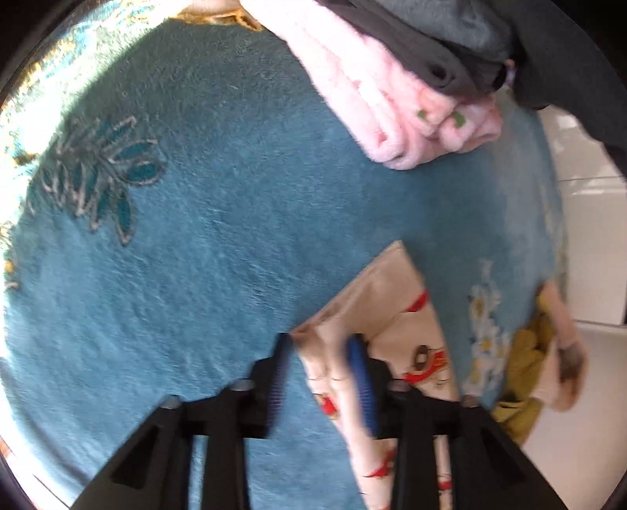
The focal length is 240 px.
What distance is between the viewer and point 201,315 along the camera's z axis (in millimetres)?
100

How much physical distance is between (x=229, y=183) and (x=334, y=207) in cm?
5.4

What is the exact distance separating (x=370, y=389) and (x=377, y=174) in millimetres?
115

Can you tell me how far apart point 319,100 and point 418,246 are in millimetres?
109

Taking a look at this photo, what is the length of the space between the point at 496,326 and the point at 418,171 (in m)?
0.192

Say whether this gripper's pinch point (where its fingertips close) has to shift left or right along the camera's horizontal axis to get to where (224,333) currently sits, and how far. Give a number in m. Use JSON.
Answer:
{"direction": "left", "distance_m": 0.042}

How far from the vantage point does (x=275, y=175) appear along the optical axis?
10.8cm

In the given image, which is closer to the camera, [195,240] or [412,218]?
[195,240]

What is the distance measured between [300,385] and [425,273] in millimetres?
106

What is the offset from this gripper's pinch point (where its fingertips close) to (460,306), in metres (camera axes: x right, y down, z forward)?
(0.118, -0.005, 0.036)

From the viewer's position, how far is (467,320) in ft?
0.563

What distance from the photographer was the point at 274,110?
10.3 centimetres

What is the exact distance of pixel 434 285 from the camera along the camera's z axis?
152 mm

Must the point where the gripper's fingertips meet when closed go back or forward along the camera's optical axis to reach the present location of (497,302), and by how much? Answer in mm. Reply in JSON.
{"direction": "forward", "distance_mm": 69}

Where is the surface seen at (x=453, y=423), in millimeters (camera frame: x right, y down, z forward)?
(43, 48, 54)

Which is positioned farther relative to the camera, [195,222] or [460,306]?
[460,306]

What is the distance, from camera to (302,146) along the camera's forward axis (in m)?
0.112

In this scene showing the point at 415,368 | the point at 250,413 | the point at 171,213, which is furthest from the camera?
the point at 415,368

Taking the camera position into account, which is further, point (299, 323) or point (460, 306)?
point (460, 306)

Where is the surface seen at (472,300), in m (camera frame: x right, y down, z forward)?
(0.136, 0.027, 0.174)

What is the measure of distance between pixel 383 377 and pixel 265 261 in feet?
0.234

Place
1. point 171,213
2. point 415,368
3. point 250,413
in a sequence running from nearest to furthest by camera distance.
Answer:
point 250,413
point 171,213
point 415,368

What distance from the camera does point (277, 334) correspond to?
10.9 centimetres

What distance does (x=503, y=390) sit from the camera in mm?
238

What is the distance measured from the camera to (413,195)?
14.3 cm

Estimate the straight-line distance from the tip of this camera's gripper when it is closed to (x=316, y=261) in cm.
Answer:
4.0

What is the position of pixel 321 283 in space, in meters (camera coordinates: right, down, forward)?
(0.004, 0.007, 0.121)
